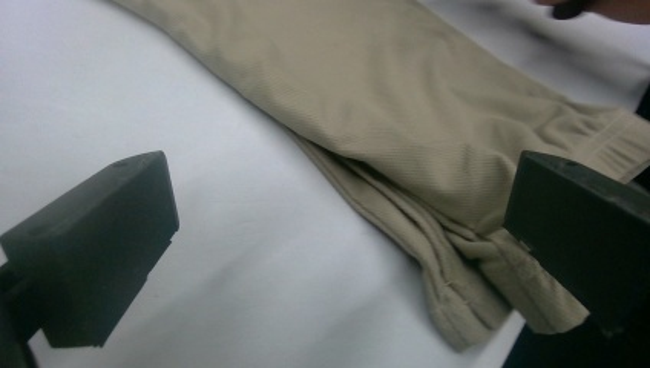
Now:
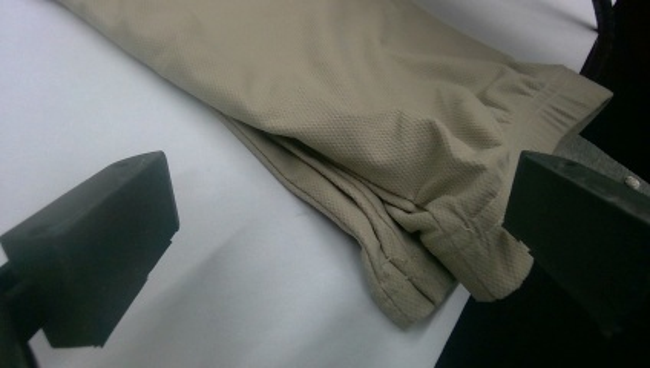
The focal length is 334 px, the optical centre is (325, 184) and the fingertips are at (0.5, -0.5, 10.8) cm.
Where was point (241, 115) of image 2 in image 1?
[316, 138]
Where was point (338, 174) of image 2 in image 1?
[403, 198]
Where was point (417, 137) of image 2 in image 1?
[484, 170]
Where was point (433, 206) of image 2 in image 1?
[497, 237]
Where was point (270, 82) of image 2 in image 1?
[341, 108]
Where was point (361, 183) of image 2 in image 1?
[424, 208]
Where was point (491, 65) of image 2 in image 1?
[548, 103]
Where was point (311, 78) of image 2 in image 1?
[377, 107]
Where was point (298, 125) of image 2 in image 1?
[370, 151]
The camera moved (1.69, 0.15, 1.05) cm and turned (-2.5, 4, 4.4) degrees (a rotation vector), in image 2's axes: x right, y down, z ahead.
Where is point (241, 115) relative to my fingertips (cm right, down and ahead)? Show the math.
Same point in image 1: (316, 138)
Lens distortion: small
Corrected for the turn = (316, 138) rotated by (2.5, -4, -4.4) degrees = (288, 125)
Parallax in x = 288 - 241 = 47 px
Pixels from centre = 288 - 325 = -37 px
Depth = (focal length * move right - pixels from centre * move ahead) / parallax = (334 * 1.69 - (-37) * 1.05) / 47 = (564.46 - (-38.85)) / 47 = 603.31 / 47 = 12.8 cm
Right of the camera = (x - centre x) * depth / focal length = (241 - 325) * 12.8 / 334 = -3.2 cm
Down from the camera = (y - centre y) * depth / focal length = (115 - 184) * 12.8 / 334 = -2.6 cm
From the fingertips = (right, down, depth) - fingertips = (-3.2, -2.6, 12.8) - (0.5, -0.5, 10.8) = (-3.7, -2.1, 2.0) cm
If I closed now, would that point be between the fingertips? no
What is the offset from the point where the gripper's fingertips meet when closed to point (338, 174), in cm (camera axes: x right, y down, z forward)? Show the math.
Same point in image 1: (403, 198)
Lens distortion: small
Corrected for the turn = (403, 198) rotated by (2.5, -4, -4.4) degrees = (379, 178)
Parallax in x = 379 - 338 = 41 px
Pixels from centre = 379 - 325 = 54 px
Depth = (focal length * move right - pixels from centre * move ahead) / parallax = (334 * 1.69 - 54 * 1.05) / 41 = (564.46 - 56.7) / 41 = 507.76 / 41 = 12.4 cm
Right of the camera = (x - centre x) * depth / focal length = (338 - 325) * 12.4 / 334 = 0.5 cm
Down from the camera = (y - centre y) * depth / focal length = (174 - 184) * 12.4 / 334 = -0.4 cm
From the fingertips = (right, down, depth) - fingertips = (0.5, -0.4, 12.4) - (0.5, -0.5, 10.8) = (0.0, 0.1, 1.6) cm
If I closed now, would that point be between the fingertips? no
